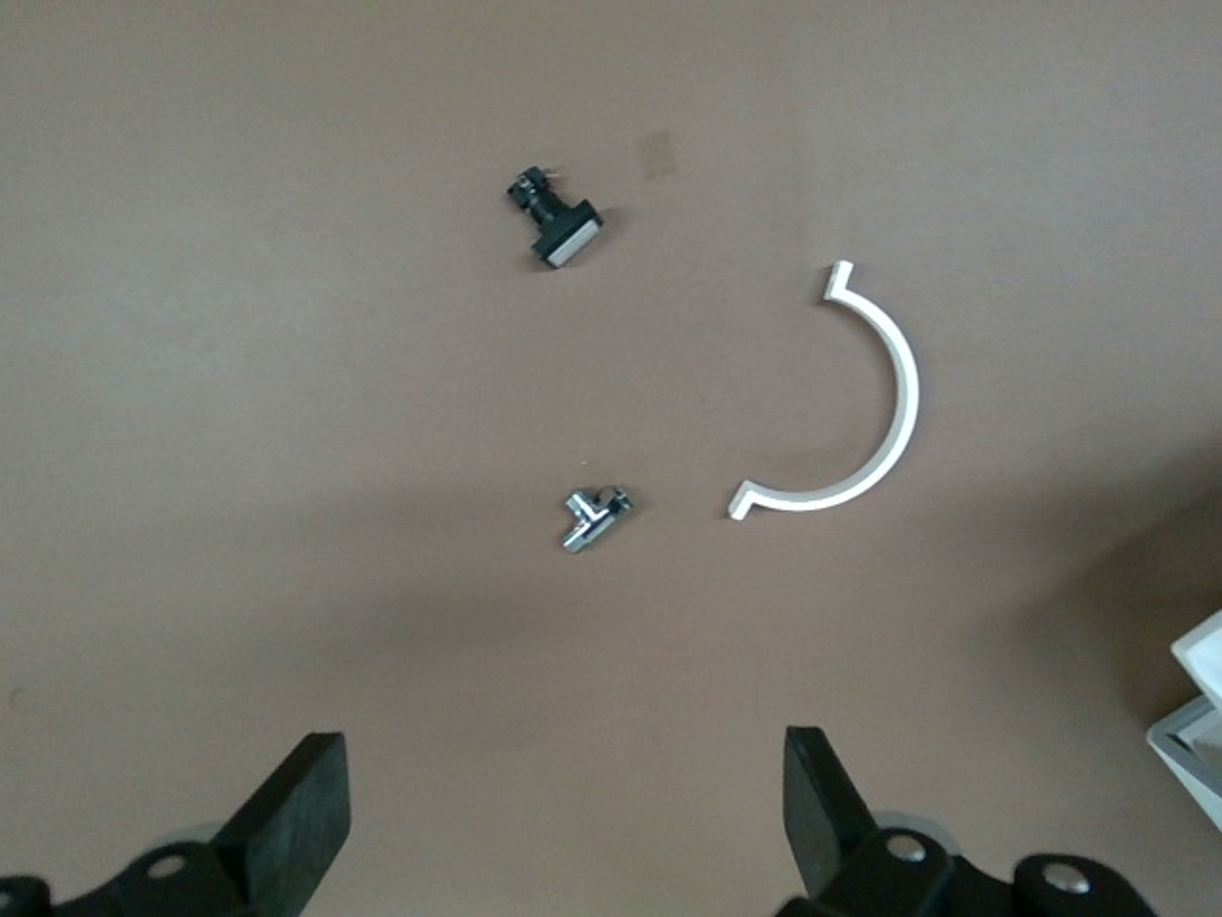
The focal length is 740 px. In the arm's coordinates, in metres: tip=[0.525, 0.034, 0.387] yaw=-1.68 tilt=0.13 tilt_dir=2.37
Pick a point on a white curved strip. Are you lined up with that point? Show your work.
White curved strip: at (753, 495)
Where the gripper would land: (645, 450)
Gap right in the picture ≈ 0.078 m
Gap up in the picture ≈ -0.031 m
Picture right, in the arm's axes = (cos(yaw), sin(yaw)) = (cos(-1.68), sin(-1.68)) = (-0.109, -0.994)
Picture up, in the arm's axes = (-sin(yaw), cos(yaw)) = (0.994, -0.109)
Move = gap right × picture right + gap up × picture up = 0.078 × (-0.109, -0.994) + (-0.031) × (0.994, -0.109) = (-0.039, -0.074) m
Goal = tip + move = (0.525, 0.034) + (-0.039, -0.074) = (0.486, -0.040) m
Length of the move = √((-0.039)² + (-0.074)²) = 0.084 m
Lined up (within 0.02 m)? 0.084 ≥ 0.02, so no
